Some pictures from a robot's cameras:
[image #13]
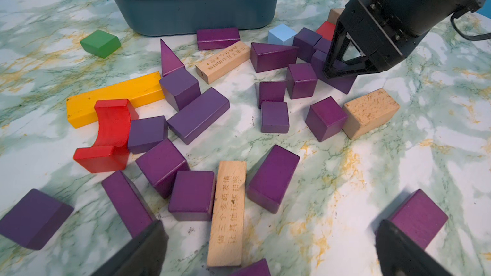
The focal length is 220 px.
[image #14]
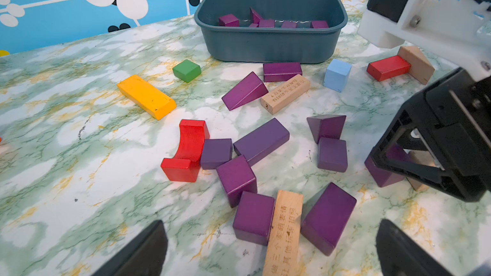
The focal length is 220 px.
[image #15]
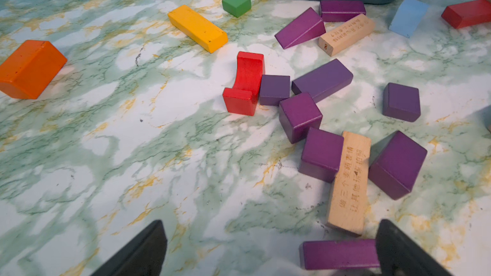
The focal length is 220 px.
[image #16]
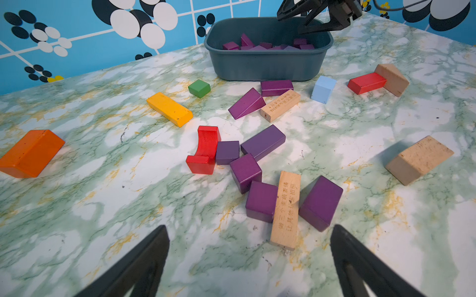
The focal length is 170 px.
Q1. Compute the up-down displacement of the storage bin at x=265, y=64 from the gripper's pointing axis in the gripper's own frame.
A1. up 6 cm

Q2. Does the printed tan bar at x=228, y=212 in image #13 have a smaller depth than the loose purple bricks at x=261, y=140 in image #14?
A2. yes

